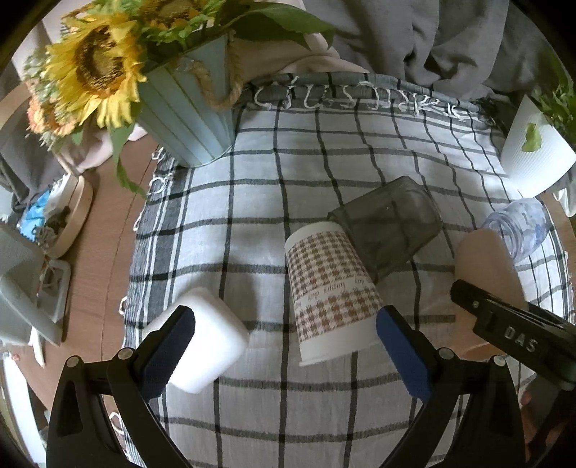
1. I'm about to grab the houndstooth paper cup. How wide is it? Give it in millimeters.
56
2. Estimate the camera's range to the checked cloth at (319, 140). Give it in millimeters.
268
